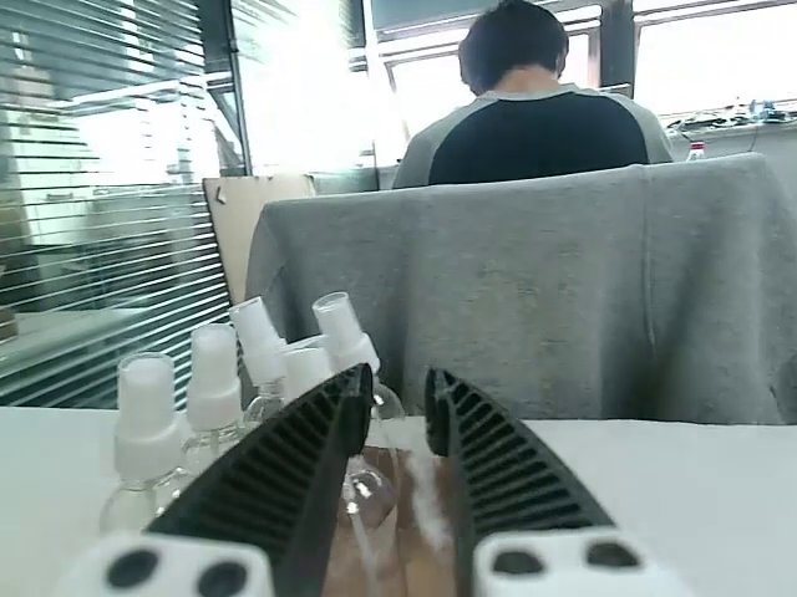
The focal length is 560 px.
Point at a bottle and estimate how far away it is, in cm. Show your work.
Pixel: (214, 416)
Edge pixels: (188, 398), (240, 401)
Size in the image = √((240 − 188)² + (401 − 398)²) = 52 px
True size ≈ 2.1 cm
Depth = focal length × true size / size in the image = 560 × 2.1 / 52 = 22.6 cm
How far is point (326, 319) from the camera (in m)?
0.268
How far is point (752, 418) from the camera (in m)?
0.437
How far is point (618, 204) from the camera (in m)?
0.433
